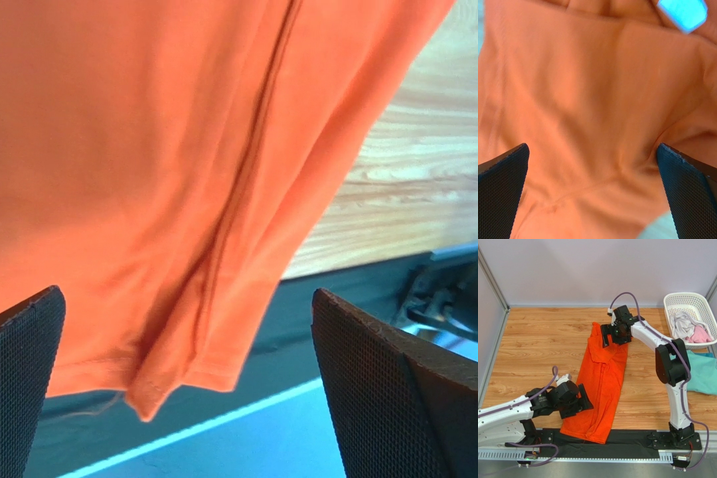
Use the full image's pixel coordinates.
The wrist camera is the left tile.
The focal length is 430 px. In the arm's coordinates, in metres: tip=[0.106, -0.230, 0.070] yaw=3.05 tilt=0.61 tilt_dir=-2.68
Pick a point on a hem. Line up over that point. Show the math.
Hem: pixel (198, 323)
Where the gripper would land: (114, 217)
Gap right in the picture ≈ 0.035 m
Gap up in the picture ≈ -0.067 m
Picture right, in the arm's axes = (cos(yaw), sin(yaw)) = (cos(3.05), sin(3.05)) = (-0.996, 0.091)
Picture up, in the arm's axes = (-sin(yaw), cos(yaw)) = (-0.091, -0.996)
Move = gap right * picture right + gap up * picture up = 0.035 * (-0.996, 0.091) + (-0.067) * (-0.091, -0.996) = (-0.029, 0.070) m
New position = tip + move = (0.106, -0.230) + (-0.029, 0.070) = (0.077, -0.160) m
Distance to move = sqrt((-0.029)^2 + 0.070^2) = 0.076 m
Lined up to begin with (within 0.02 m)? 0.076 >= 0.02, so no
